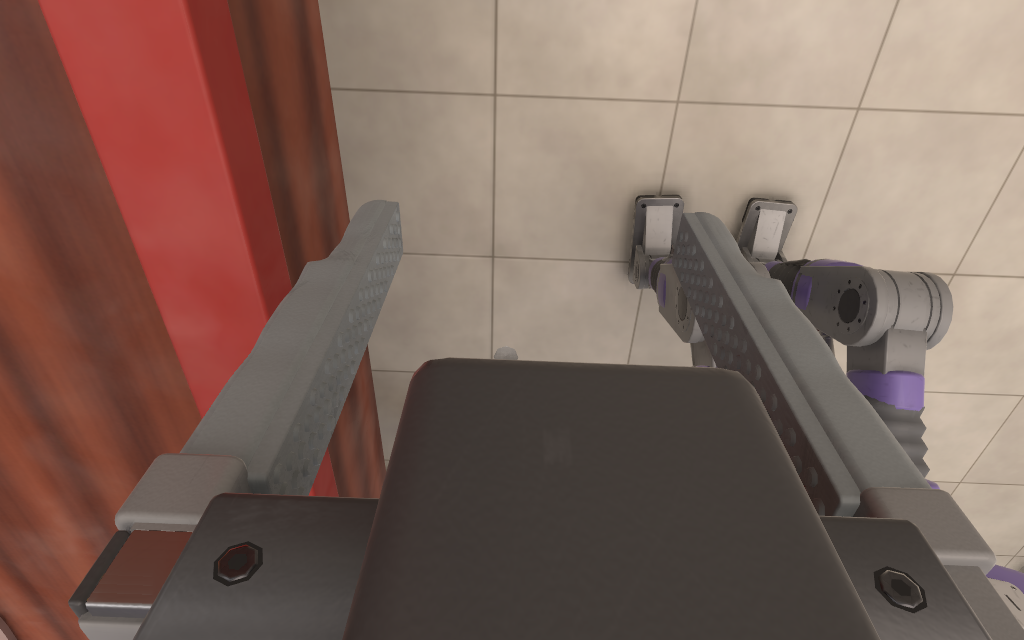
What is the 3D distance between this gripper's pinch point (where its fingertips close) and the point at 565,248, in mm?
929

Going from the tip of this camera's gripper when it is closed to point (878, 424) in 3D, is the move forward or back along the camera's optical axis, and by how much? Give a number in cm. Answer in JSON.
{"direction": "back", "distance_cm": 7.5}

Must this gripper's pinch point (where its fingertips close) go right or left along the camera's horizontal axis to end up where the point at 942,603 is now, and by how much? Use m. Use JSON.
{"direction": "right", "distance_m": 0.035}

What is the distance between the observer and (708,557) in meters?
0.035

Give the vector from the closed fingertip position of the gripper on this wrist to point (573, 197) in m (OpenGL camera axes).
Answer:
(0.104, 0.197, -0.858)

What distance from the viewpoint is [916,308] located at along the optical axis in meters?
0.645

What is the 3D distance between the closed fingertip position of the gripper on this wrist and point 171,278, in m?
0.130

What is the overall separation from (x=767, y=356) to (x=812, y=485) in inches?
1.07

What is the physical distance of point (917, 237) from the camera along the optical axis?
1053 mm

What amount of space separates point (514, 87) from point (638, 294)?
469mm

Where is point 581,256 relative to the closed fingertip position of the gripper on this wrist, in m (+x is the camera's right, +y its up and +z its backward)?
(0.127, 0.098, -0.926)

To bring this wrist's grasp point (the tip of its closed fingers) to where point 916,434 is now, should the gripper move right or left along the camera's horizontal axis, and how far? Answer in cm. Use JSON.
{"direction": "right", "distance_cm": 45.1}

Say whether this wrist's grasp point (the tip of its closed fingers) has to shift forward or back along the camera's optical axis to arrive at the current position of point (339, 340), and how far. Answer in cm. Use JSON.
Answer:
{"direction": "back", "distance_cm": 5.7}

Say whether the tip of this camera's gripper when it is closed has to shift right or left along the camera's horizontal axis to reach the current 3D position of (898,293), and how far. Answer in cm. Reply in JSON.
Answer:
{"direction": "right", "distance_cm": 43.7}

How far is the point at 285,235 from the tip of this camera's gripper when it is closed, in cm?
11.9

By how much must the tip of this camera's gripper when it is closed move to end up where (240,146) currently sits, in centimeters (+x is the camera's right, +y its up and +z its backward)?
(-9.5, 3.0, -1.3)

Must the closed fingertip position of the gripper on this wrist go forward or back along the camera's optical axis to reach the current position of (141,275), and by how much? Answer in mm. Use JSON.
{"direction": "forward", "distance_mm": 59}

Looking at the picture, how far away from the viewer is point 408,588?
3.3cm

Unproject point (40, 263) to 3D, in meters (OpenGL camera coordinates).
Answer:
(-0.188, 0.022, -0.224)

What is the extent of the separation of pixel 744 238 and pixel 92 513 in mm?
1014
